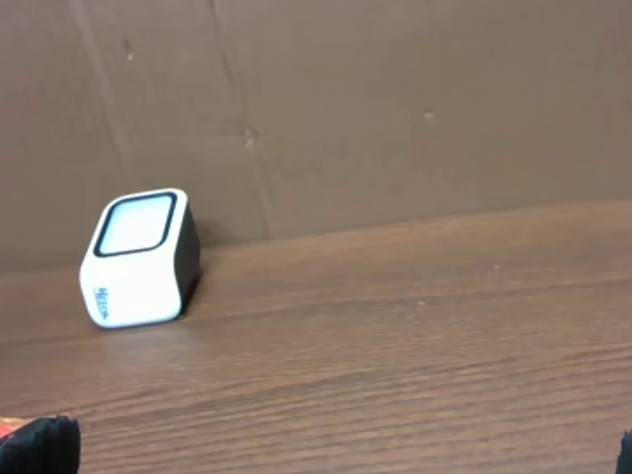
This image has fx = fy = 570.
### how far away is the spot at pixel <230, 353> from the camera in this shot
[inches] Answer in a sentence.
The spot at pixel <230, 353> has a depth from the camera of 18.3 inches.

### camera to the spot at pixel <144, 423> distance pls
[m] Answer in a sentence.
Along the camera's viewing axis, the spot at pixel <144, 423> is 0.405 meters out.

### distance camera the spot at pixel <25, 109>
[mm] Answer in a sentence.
The spot at pixel <25, 109> sits 640 millimeters from the camera.

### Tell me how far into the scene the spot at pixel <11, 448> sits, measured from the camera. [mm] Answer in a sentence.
From the lens, the spot at pixel <11, 448> is about 81 millimeters away.

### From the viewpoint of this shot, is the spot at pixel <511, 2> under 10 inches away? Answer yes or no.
No.

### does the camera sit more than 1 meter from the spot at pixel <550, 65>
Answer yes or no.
No.

